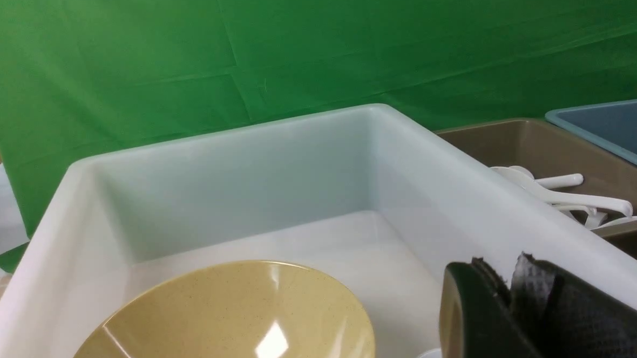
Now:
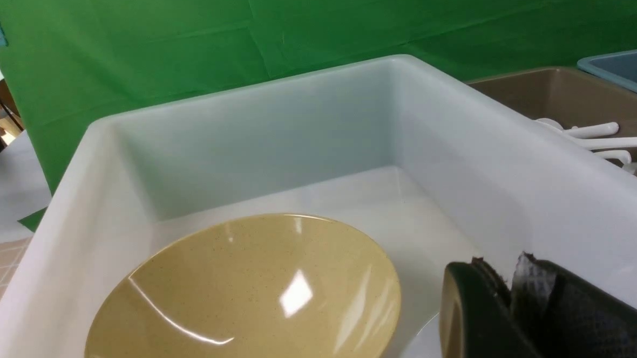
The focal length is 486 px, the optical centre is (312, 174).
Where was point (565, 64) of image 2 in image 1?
[534, 116]
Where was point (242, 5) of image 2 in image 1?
[226, 53]
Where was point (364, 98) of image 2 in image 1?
[342, 145]
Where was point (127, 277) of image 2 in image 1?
[101, 326]
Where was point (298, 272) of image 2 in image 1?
[275, 321]
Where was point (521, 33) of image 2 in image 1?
[492, 86]
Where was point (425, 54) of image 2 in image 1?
[401, 104]
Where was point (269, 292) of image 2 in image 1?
[245, 340]
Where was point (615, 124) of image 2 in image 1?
[579, 176]
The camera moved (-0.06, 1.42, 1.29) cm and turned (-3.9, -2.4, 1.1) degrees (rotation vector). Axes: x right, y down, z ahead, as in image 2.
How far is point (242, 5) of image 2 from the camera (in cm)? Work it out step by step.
Same point in image 1: (226, 53)
Lens distortion: small
With the camera's turn undone = (226, 53) rotated by (3.9, 2.4, -1.1) degrees = (243, 20)
Disparity in y = 20 - 5 = 15 px
Pixels from centre = 20 - 174 = -154 px
Depth = (focal length * move down - pixels from centre * move ahead) / disparity = (486 * 1.42 - (-154) * 1.29) / 15 = (690.12 - (-198.66)) / 15 = 888.78 / 15 = 59.3 cm
